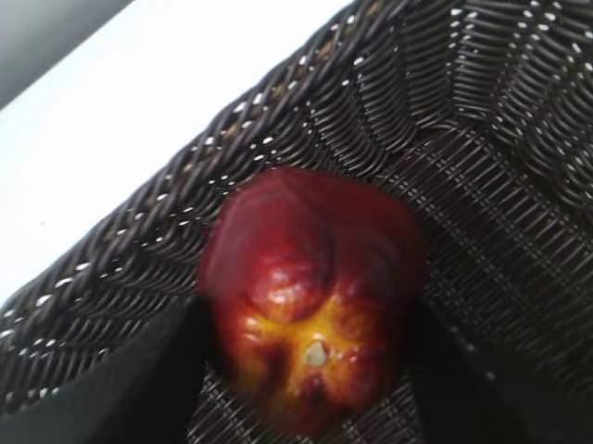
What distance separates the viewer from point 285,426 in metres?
0.116

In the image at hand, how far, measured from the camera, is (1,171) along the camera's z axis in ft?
0.932

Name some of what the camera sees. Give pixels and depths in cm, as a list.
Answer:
- black basket (186,177): 15.6 cm
- dark red apple (310,296): 10.7 cm

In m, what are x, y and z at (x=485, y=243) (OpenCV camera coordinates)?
(0.083, 0.016, 0.201)

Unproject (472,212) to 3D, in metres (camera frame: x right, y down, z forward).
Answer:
(0.078, 0.002, 0.204)

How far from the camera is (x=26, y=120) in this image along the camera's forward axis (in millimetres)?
285

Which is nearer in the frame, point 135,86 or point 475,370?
point 475,370

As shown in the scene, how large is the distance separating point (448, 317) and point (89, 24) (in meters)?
0.316

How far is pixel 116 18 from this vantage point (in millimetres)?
283

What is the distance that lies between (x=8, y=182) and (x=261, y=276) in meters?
0.243

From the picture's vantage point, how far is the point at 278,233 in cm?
11.3

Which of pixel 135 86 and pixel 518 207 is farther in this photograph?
pixel 135 86

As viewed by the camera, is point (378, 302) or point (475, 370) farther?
point (378, 302)

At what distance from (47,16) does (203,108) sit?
137 mm

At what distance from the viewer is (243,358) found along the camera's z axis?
0.367ft

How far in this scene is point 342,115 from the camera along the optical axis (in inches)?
6.74

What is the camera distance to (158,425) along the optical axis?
0.294ft
